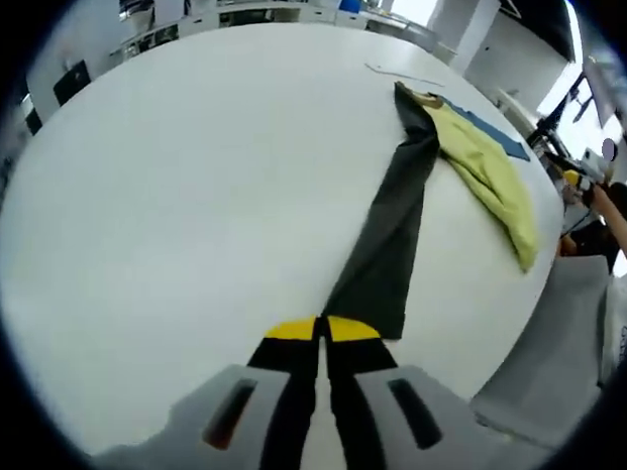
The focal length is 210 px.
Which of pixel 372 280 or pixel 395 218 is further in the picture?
pixel 395 218

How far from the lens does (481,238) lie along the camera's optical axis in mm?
212

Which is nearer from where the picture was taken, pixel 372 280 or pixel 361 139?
pixel 372 280

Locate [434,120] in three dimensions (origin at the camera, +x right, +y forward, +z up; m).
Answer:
(0.220, 0.300, 0.207)

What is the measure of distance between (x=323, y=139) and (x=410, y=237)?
0.148 metres

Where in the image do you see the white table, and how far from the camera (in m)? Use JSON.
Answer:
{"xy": [169, 193], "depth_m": 0.179}

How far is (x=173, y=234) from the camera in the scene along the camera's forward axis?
0.164 metres

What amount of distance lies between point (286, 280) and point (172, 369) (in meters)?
0.128

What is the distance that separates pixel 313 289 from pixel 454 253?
0.523 ft

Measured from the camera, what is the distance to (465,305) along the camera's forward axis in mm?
173

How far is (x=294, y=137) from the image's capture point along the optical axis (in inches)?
9.02

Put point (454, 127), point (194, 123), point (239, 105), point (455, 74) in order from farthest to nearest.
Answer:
1. point (455, 74)
2. point (454, 127)
3. point (239, 105)
4. point (194, 123)

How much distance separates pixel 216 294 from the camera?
15.1cm

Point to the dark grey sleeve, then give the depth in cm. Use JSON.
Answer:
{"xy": [386, 242], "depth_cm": 18.2}

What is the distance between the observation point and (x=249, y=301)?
0.503 ft

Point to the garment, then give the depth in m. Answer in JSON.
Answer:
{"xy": [460, 142], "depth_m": 0.281}

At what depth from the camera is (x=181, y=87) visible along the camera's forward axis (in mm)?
264

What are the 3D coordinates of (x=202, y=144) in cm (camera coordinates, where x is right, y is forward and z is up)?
(-13.1, 20.9, 10.4)

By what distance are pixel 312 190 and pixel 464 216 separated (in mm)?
196

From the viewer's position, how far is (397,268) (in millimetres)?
177
